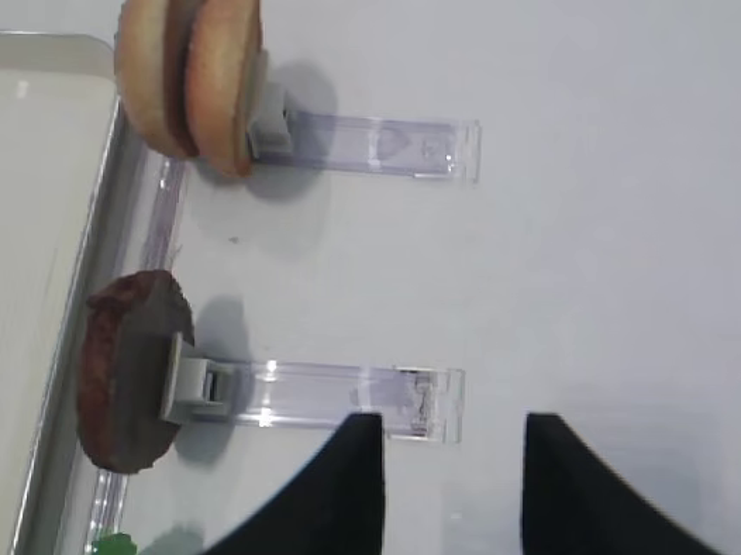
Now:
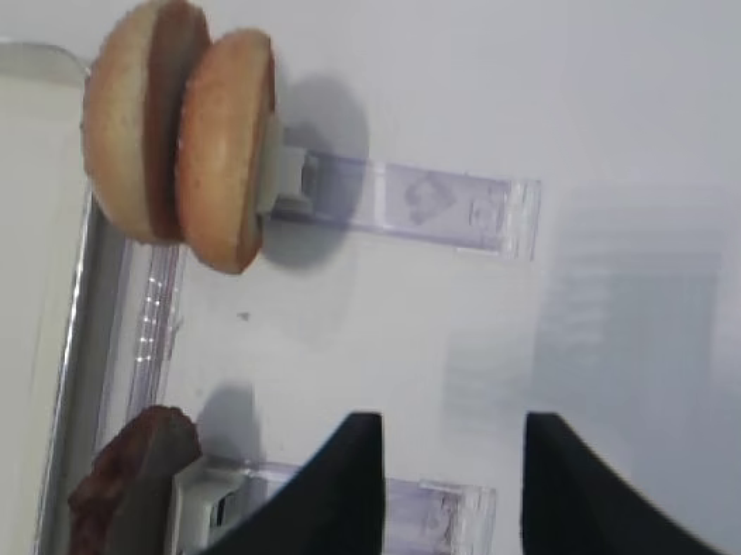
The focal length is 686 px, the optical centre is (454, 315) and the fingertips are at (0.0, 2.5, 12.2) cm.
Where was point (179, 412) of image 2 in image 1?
[178, 287]
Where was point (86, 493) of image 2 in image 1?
[103, 294]
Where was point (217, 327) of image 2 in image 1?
[211, 250]
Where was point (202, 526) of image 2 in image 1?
[196, 384]
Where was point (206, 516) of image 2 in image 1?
[200, 378]
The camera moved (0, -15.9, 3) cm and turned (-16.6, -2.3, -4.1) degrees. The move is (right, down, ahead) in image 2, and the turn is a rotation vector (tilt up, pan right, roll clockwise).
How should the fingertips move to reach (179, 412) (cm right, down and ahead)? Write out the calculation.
Match in image 1: (178, 287)
Lens distortion: small
With the camera's turn undone = (178, 287) rotated by (16.6, 2.3, 4.1) degrees = (204, 62)
Shift in y = 62 - 412 = -350 px
Pixels from centre = 62 - 315 = -253 px
Depth = (focal length × move down - pixels from centre × move ahead) / shift = (686 × (-15.9) - (-253) × 3) / (-350) = (-10907.4 - (-759)) / (-350) = -10148.4 / (-350) = 29.0 cm
Right of the camera = (x - centre x) × depth / focal length = (179 - 454) × 29.0 / 686 = -11.6 cm
Down from the camera = (y - centre y) × depth / focal length = (412 - 315) × 29.0 / 686 = 4.1 cm
Offset = (right, down, depth) - fingertips = (-11.6, 4.1, 29.0) - (0.0, 2.5, 12.2) = (-11.6, 1.6, 16.8) cm
Is that point where the fingertips would close? no
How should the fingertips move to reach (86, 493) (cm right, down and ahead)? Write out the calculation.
Match in image 1: (103, 294)
Lens distortion: small
With the camera's turn undone = (103, 294) rotated by (16.6, 2.3, 4.1) degrees = (128, 64)
Shift in y = 64 - 493 = -429 px
Pixels from centre = 64 - 315 = -251 px
Depth = (focal length × move down - pixels from centre × move ahead) / shift = (686 × (-15.9) - (-251) × 3) / (-429) = (-10907.4 - (-753)) / (-429) = -10154.4 / (-429) = 23.7 cm
Right of the camera = (x - centre x) × depth / focal length = (86 - 454) × 23.7 / 686 = -12.7 cm
Down from the camera = (y - centre y) × depth / focal length = (493 - 315) × 23.7 / 686 = 6.1 cm
Offset = (right, down, depth) - fingertips = (-12.7, 6.1, 23.7) - (0.0, 2.5, 12.2) = (-12.7, 3.6, 11.5) cm
Is that point where the fingertips would close? no
